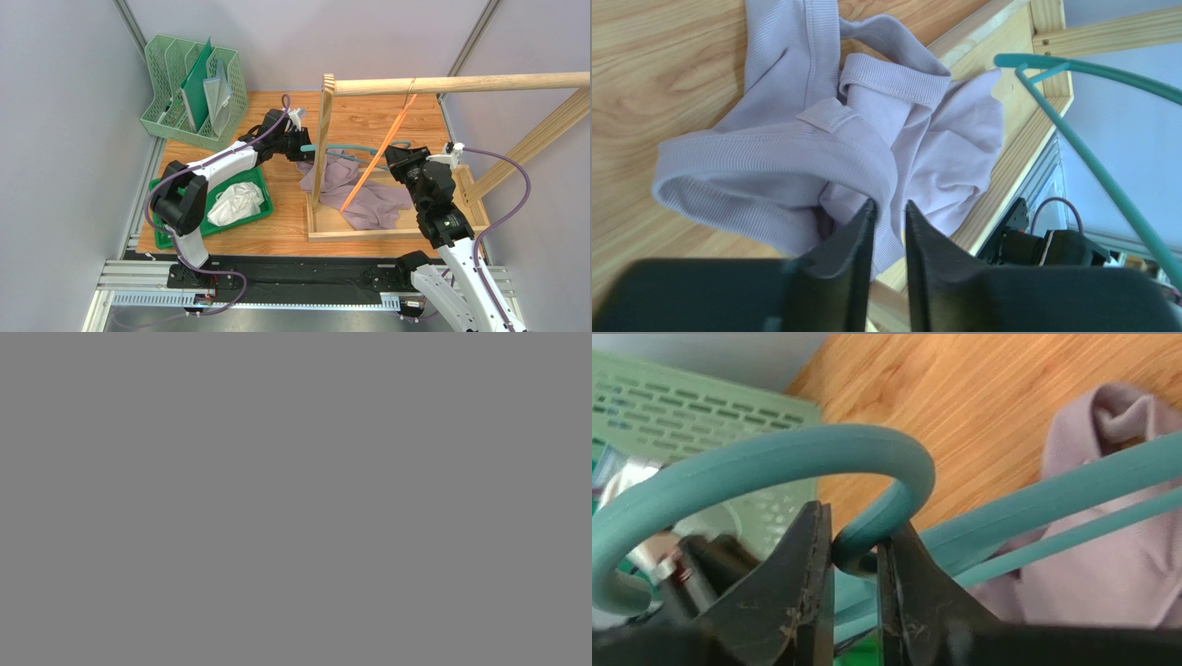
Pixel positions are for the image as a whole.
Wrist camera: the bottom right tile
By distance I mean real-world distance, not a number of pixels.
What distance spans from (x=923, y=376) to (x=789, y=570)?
1.748ft

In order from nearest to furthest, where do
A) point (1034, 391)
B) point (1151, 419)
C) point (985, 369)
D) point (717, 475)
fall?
1. point (717, 475)
2. point (1151, 419)
3. point (1034, 391)
4. point (985, 369)

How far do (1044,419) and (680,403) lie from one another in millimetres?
401

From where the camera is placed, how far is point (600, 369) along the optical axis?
0.65 metres

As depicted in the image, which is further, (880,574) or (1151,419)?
(1151,419)

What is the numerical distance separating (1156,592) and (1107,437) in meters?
0.11

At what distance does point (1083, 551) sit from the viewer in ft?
1.20

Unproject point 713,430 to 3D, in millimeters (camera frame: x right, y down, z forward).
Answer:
(-193, -77, 714)

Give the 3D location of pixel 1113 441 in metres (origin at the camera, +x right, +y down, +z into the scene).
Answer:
(0.137, -0.036, 0.402)

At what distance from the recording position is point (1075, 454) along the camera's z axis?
0.41m

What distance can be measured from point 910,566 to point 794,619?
0.03 m

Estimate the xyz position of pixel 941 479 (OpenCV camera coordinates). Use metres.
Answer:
(0.047, -0.019, 0.578)

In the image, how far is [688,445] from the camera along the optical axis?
0.69m

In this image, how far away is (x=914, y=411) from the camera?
0.63 m

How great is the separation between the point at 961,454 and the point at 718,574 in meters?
0.27

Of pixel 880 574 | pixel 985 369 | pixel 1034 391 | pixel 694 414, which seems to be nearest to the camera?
pixel 880 574

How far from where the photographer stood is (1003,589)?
42.9 cm

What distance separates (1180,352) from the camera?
40.2cm

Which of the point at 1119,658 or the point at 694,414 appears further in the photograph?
the point at 694,414

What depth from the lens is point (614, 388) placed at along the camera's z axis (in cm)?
65.4

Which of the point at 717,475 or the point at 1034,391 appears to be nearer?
the point at 717,475

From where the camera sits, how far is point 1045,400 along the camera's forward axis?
1.609 feet

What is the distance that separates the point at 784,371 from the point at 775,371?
0.01 meters
